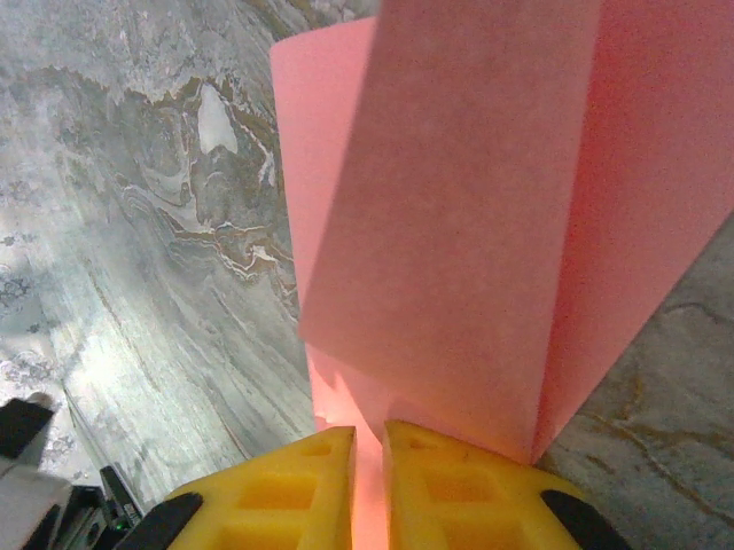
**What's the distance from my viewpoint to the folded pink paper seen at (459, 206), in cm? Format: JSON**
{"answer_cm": 6.8}

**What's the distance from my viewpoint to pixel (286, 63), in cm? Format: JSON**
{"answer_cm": 8.9}

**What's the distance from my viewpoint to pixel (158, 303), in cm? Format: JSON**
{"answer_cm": 19.4}

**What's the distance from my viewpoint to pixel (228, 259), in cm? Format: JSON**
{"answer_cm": 13.3}

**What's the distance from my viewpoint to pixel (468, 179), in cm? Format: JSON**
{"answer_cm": 6.6}

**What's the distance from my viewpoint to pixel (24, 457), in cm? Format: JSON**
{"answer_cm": 8.1}

